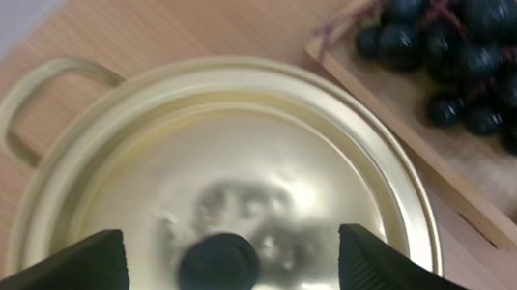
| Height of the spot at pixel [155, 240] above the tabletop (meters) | 0.076 |
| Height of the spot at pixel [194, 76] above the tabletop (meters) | 0.078 |
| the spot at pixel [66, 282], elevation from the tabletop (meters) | 0.138 |
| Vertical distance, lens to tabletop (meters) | 0.226 |
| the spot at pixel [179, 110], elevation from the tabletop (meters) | 0.073 |
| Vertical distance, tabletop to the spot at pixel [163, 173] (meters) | 0.072 |
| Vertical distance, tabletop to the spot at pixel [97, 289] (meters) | 0.123 |
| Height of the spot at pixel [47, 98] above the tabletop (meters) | 0.000 |
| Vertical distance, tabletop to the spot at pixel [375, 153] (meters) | 0.073 |
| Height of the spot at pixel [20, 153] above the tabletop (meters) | 0.000 |
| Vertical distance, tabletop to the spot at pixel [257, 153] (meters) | 0.073 |
